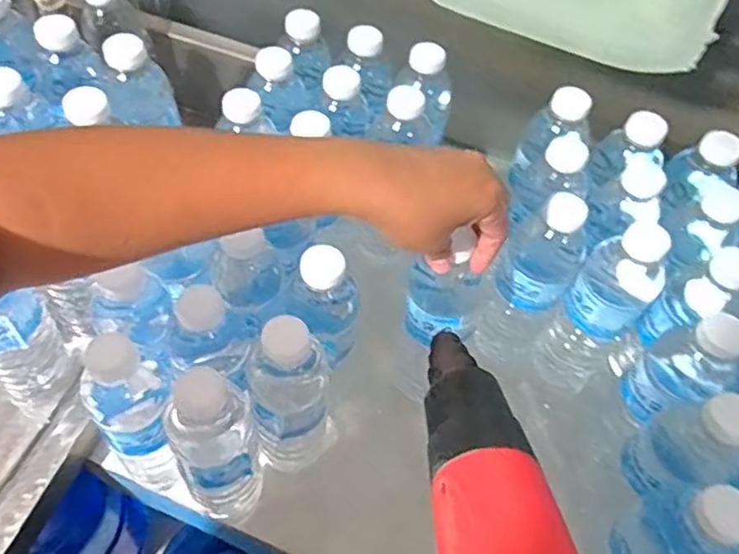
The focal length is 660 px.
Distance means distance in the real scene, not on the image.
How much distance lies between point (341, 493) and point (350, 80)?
1.197ft

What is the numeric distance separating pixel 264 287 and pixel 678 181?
36.5 centimetres

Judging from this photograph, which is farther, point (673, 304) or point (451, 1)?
point (451, 1)

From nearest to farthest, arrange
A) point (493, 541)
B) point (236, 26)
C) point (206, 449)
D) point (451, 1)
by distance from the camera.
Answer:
point (493, 541) → point (206, 449) → point (451, 1) → point (236, 26)

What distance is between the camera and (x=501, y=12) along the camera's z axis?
0.583m

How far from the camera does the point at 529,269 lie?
55.1cm

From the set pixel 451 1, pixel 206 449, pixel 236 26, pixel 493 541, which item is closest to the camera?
pixel 493 541

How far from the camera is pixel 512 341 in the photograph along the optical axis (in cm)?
64.9

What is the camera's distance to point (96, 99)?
47.6cm

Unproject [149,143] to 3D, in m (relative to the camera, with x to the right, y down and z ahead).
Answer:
(-0.109, -0.066, 0.320)

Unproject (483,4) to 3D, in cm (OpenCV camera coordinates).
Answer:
(10.0, -24.0, 58.4)

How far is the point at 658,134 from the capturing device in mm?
564

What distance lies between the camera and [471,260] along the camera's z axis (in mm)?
467

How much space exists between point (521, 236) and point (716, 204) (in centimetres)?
15.1

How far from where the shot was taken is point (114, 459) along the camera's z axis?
578mm

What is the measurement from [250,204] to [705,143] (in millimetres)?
418

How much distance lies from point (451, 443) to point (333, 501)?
0.226 meters

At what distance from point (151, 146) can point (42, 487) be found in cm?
34.1

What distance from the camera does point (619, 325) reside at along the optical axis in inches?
21.44

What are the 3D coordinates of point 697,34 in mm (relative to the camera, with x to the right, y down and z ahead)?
(262, -194, 538)

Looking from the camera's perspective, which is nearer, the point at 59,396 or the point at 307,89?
the point at 59,396

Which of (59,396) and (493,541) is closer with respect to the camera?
(493,541)

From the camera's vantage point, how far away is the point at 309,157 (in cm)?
34.9
